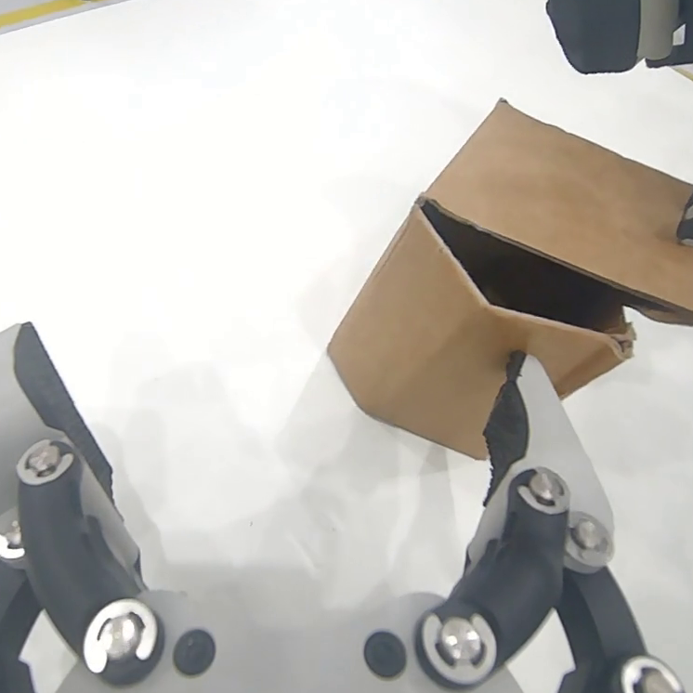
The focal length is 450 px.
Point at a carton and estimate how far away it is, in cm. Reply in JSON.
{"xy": [532, 244], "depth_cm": 11.1}
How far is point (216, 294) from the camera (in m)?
0.188
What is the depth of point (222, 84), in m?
0.279
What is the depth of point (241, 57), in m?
0.302
